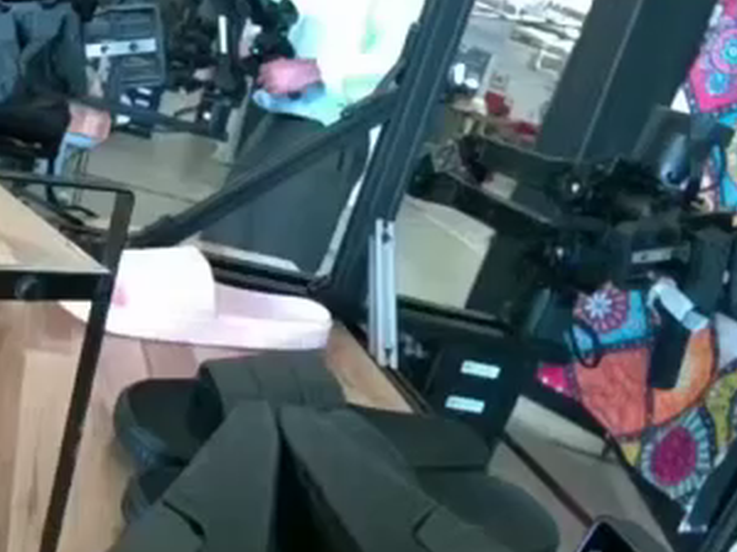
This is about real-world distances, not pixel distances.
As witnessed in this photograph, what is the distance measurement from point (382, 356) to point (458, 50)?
290 millimetres

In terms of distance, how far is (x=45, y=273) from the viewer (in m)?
0.264

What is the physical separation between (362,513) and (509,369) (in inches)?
30.80

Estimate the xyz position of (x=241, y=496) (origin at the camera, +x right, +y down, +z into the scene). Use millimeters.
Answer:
(-12, 21, 74)

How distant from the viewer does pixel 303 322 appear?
695 mm

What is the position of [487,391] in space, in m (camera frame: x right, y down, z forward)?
(0.116, 0.118, 0.845)

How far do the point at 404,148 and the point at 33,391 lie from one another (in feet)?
1.463

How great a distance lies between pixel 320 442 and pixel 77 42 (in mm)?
548

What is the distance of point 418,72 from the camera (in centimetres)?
75.7

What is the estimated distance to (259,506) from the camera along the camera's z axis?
0.073m

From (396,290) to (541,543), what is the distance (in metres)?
0.358

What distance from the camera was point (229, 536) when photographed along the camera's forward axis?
0.067 metres

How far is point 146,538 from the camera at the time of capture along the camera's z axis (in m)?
0.065

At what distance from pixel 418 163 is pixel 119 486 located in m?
0.484

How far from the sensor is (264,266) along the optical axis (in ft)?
2.679

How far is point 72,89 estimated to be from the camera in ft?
1.870

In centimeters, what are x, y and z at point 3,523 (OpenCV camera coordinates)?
(-16.1, 11.0, 32.6)

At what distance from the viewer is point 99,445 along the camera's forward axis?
415 millimetres
